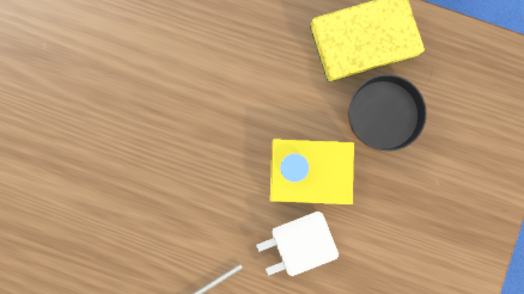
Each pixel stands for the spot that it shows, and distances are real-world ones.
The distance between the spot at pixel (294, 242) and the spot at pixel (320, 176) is 2.4 inches.
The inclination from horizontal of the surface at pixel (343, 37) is 0 deg.
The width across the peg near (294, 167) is 1.0 inches.
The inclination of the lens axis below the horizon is 85 deg.
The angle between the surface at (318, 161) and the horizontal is 0 deg.
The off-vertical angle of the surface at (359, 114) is 90 deg.
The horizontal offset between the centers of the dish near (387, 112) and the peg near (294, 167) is 3.7 inches.
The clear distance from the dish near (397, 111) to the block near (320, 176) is 0.2 inches.
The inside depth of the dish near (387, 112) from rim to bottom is 0.8 inches.
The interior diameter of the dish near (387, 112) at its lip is 2.5 inches.
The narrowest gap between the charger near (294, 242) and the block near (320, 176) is 0.3 inches.
